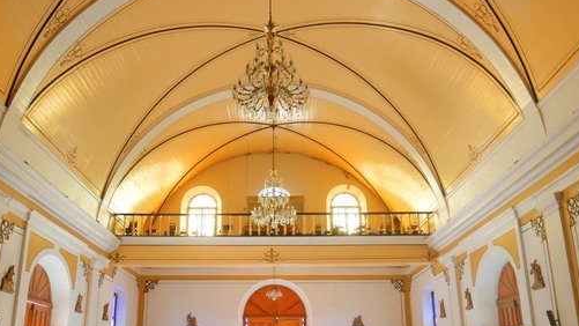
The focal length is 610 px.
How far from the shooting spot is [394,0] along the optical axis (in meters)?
10.5

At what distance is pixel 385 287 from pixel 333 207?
3.19 meters

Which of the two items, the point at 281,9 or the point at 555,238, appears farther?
the point at 281,9

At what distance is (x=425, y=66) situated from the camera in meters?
11.8

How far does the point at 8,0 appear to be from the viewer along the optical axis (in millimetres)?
8212

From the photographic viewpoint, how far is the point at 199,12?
1127 centimetres

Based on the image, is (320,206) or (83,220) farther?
(320,206)

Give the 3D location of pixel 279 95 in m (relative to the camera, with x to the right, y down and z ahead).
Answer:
(-0.14, -0.89, 8.03)

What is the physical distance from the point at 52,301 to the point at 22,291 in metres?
2.80

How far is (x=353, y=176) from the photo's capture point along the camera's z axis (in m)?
20.1

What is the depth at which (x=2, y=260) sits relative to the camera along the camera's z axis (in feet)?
32.1

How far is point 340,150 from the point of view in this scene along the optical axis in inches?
749

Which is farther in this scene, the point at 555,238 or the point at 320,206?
the point at 320,206

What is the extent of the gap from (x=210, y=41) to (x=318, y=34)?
2.20 meters

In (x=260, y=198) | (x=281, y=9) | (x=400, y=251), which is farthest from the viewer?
(x=400, y=251)

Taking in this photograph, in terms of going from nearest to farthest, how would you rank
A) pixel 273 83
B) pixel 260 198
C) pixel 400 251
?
pixel 273 83
pixel 260 198
pixel 400 251

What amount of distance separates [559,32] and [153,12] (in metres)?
6.58

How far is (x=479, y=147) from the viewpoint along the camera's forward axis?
39.6ft

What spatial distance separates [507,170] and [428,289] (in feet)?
26.6

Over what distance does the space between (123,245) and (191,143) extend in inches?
140

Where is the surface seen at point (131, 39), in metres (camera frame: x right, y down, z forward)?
(-2.90, -2.25, 11.02)

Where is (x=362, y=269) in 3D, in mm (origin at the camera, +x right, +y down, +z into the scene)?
(2335, 3443, 20158)

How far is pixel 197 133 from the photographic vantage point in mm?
17391
